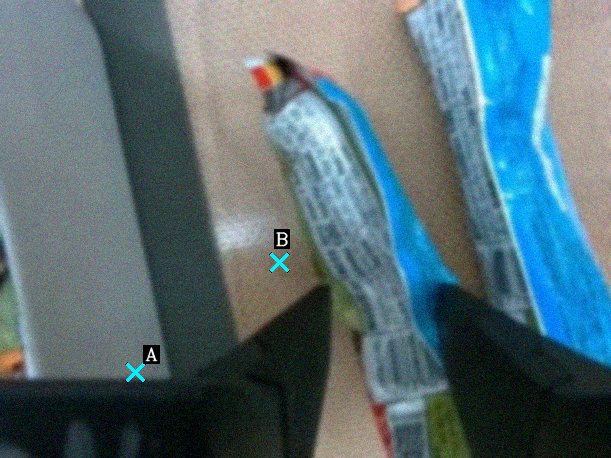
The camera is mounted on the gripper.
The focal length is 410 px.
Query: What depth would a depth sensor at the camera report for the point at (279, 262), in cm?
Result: 12.9
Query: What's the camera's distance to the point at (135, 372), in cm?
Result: 10.9
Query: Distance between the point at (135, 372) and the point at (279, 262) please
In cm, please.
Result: 4.8
